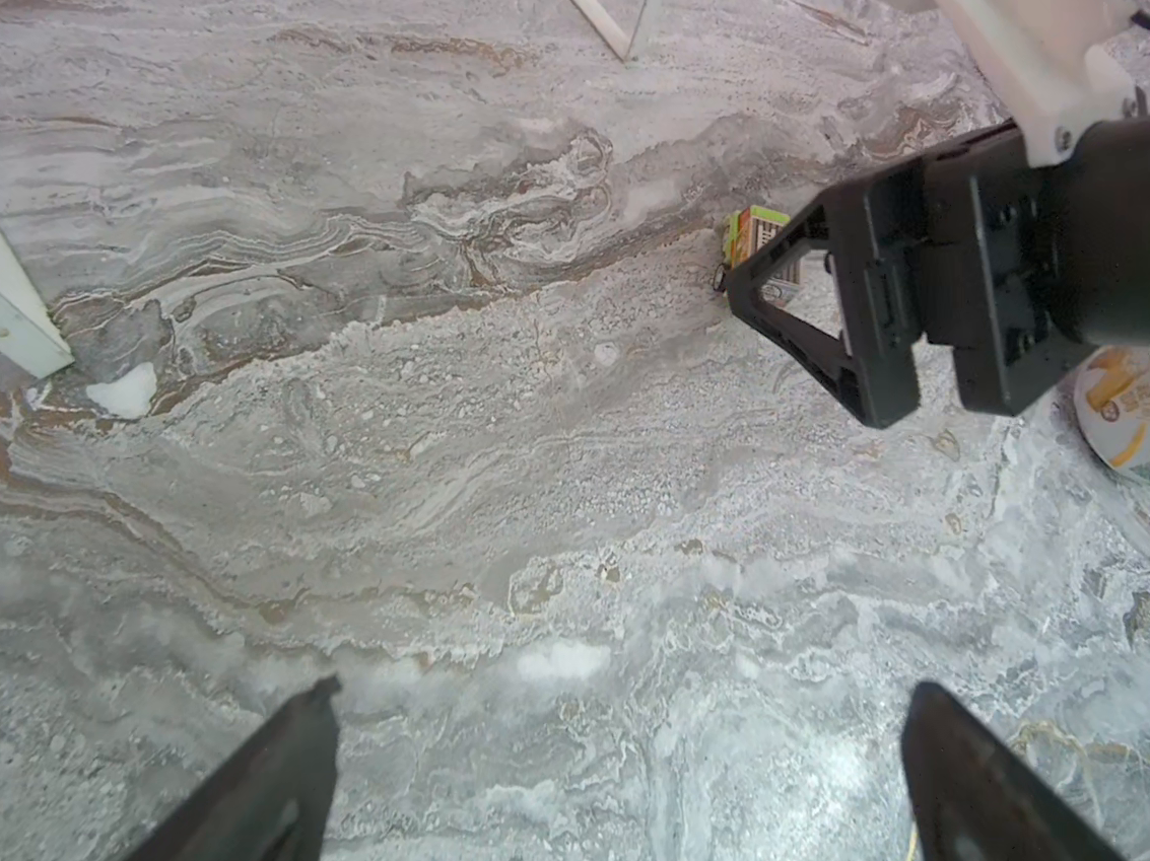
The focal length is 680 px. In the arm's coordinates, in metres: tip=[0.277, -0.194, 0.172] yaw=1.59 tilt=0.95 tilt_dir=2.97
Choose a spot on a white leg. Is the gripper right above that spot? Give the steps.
White leg: pixel (645, 19)
Spot straight below the gripper: (502, 700)
Error right in the picture ≈ 0.046 m
Error up in the picture ≈ 0.285 m
Picture right, in the arm's axes = (cos(yaw), sin(yaw)) = (cos(1.59), sin(1.59)) = (-0.019, 1.000)
Picture up, in the arm's axes = (-sin(yaw), cos(yaw)) = (-1.000, -0.019)
Move = error right · picture right + error up · picture up = 0.046 · (-0.019, 1.000) + 0.285 · (-1.000, -0.019) = (-0.286, 0.041) m
Goal = tip + move = (0.277, -0.194) + (-0.286, 0.041) = (-0.009, -0.153) m
Length of the move = √((-0.286)² + 0.041²) = 0.289 m
Lined up (within 0.02 m)? 0.289 ≥ 0.02, so no
